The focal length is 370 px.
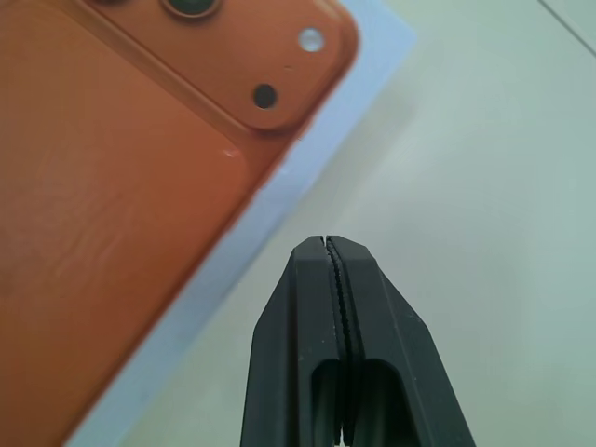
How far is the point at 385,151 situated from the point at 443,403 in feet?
0.379

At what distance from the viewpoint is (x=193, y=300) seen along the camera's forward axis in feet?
0.355

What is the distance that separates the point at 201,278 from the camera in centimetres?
10.9

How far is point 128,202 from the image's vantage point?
0.361ft

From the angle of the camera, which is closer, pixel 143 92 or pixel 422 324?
pixel 422 324

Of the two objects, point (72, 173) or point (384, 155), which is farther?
point (384, 155)

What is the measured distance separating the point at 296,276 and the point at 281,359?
18 mm

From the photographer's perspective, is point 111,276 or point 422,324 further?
point 111,276

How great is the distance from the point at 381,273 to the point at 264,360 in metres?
0.030

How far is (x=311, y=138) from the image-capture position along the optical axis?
0.376ft

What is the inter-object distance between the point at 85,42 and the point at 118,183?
0.047 m

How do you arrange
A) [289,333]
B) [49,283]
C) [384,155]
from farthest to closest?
[384,155] → [49,283] → [289,333]

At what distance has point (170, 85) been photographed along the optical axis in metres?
0.116

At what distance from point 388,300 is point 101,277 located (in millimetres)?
83

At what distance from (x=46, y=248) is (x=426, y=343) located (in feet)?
0.340

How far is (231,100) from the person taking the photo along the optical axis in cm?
11.4

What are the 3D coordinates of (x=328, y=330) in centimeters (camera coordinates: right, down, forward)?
(0.6, 1.8, 6.2)

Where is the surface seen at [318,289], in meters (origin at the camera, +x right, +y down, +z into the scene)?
(0.005, 0.013, 0.070)

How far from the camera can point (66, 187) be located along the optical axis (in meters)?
0.107

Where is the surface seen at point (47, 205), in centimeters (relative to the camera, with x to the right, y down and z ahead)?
(-7.2, -0.5, 10.6)

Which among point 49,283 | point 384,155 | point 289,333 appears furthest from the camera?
point 384,155

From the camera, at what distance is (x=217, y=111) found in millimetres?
116

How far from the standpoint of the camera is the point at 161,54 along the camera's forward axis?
11.4 cm
